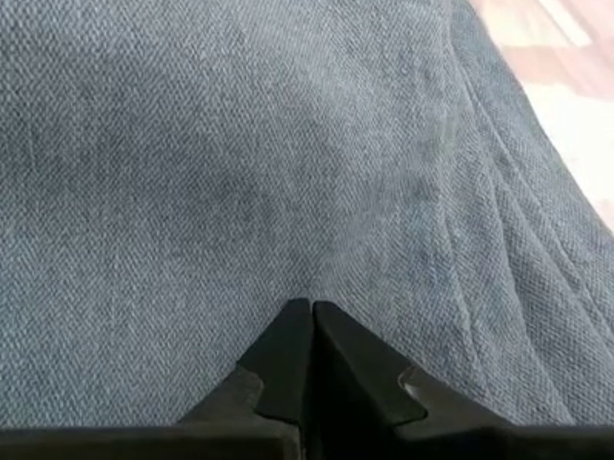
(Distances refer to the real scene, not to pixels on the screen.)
> Kindly provide the distance between the spot at pixel (299,406) and the spot at pixel (499,237).
91mm
> Which of the spot at pixel (248,254) and the spot at pixel (499,237) is at the greater distance from the camera?
That's the spot at pixel (499,237).
> how much further is the spot at pixel (82,310) than the spot at pixel (299,406) from the cam
The spot at pixel (82,310) is 33mm farther back.
> how far the spot at pixel (82,310) from the spot at pixel (153,416)
roughly 25mm
